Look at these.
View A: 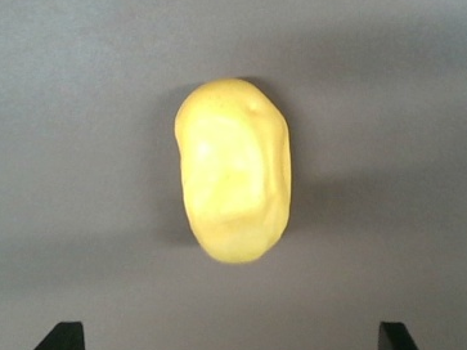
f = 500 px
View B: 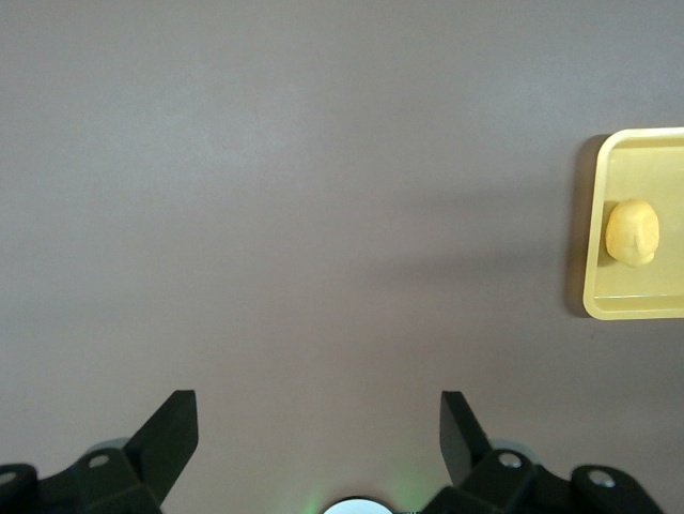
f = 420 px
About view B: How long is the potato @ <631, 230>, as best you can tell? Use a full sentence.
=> The real-world length of the potato @ <631, 230> comes to approximately 8.9 cm.
